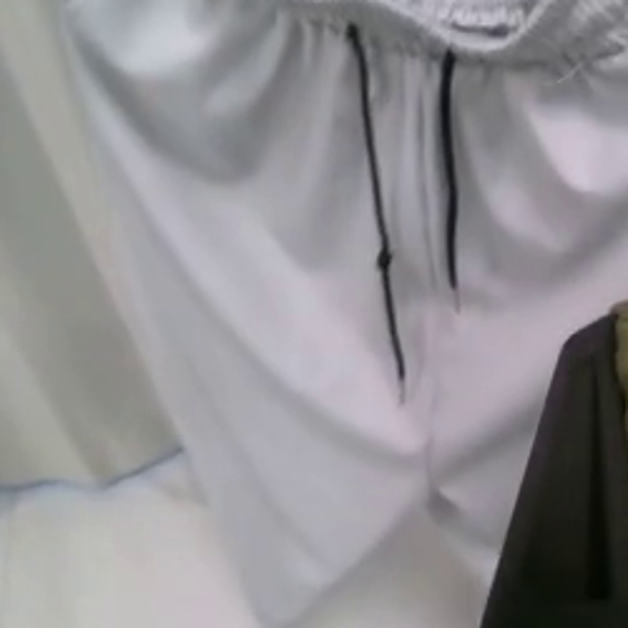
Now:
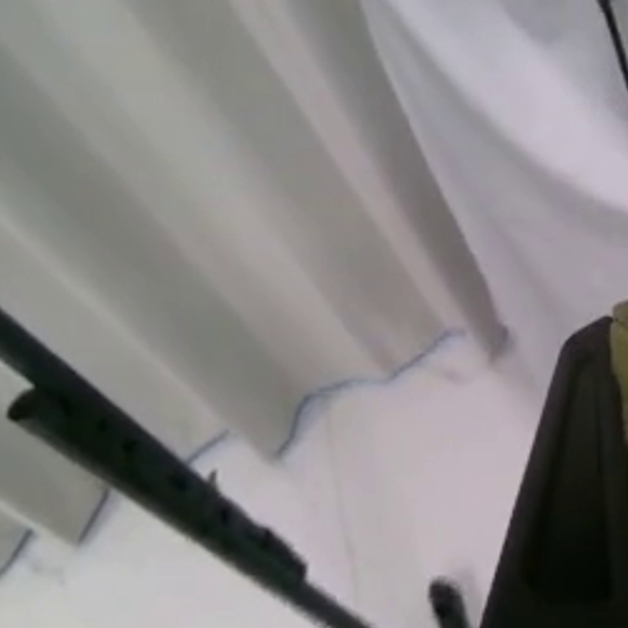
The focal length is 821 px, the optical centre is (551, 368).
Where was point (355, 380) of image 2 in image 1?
[57, 482]
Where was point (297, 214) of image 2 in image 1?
[33, 298]
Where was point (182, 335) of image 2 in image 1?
out of view
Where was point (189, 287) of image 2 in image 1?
out of view
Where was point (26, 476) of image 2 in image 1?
out of view
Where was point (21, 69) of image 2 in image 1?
out of view
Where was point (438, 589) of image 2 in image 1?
out of view
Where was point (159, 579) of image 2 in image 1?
out of view
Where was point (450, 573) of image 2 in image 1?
out of view
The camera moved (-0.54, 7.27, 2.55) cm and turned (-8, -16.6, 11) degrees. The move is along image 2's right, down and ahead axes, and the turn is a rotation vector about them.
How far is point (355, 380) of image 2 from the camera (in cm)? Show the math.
In image 1: (57, 482)
Lens distortion: too large to triangulate
Estimated depth ≈ 148.0 cm
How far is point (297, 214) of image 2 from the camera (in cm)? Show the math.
In image 1: (33, 298)
Lens distortion: too large to triangulate
Estimated depth ≈ 118.3 cm
